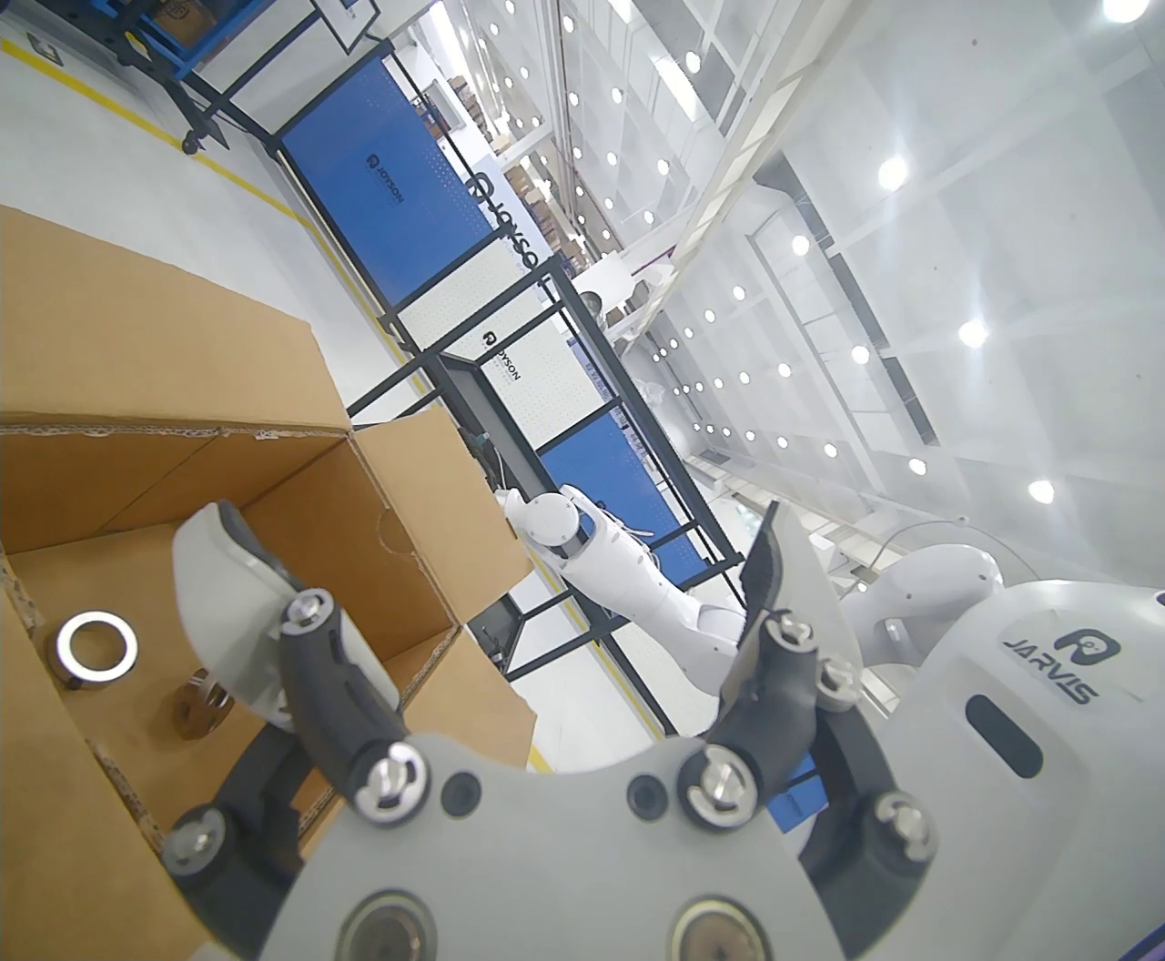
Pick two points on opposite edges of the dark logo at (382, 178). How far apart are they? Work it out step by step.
Physical size ≈ 38.3 cm
Endpoints: (368, 156), (399, 203)
Apparent size = √((399 − 368)² + (203 − 156)²) = 56 px
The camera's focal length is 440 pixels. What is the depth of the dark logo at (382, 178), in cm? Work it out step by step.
Distance = focal length × physical size ÷ apparent size = 440 × 38.3 ÷ 56 = 300.9 cm
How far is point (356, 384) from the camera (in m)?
2.201
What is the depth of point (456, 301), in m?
3.000
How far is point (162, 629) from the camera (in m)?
0.322
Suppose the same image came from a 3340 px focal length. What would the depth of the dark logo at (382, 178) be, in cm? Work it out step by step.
Distance = focal length × physical size ÷ apparent size = 3340 × 38.3 ÷ 56 = 2284.3 cm
